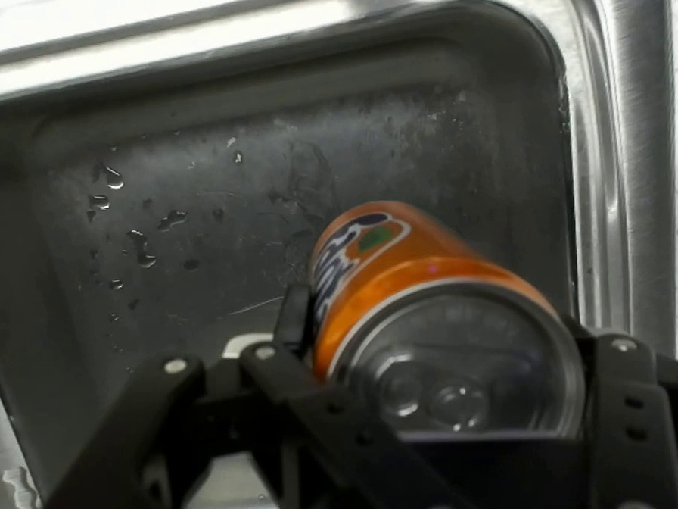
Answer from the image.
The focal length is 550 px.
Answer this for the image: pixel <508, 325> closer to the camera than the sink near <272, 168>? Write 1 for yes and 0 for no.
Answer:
1
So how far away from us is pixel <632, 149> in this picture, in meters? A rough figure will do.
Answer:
0.30 meters
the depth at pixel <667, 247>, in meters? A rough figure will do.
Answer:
0.31 meters
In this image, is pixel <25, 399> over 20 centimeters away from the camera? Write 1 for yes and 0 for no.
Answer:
1
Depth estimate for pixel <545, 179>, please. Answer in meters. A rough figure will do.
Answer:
0.33 meters
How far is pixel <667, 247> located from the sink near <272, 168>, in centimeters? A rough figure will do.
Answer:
26 centimeters
